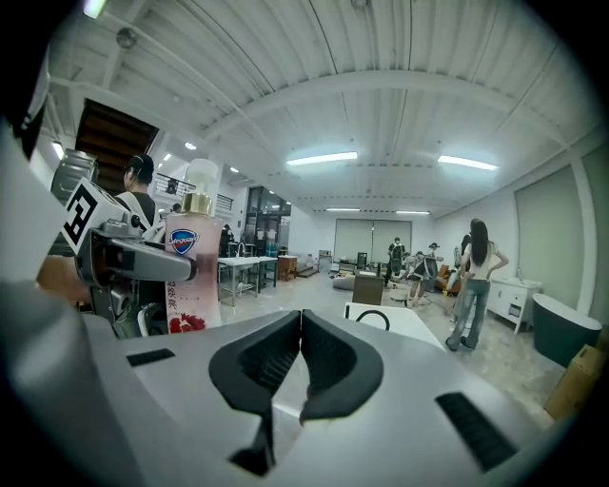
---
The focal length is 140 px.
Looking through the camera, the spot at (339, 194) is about 4.4m away.
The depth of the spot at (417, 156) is 2.0m.
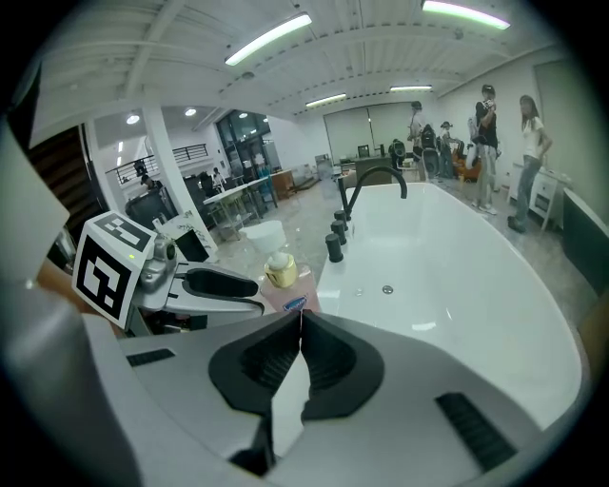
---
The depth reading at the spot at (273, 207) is 3.5m.
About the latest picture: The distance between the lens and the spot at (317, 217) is 2.3m.
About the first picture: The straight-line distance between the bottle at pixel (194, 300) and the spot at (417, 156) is 3.2m.
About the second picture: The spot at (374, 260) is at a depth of 1.0m.
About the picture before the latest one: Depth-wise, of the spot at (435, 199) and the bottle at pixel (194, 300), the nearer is the bottle at pixel (194, 300).
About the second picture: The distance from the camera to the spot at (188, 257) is 1.4m.
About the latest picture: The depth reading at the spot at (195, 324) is 0.1m.
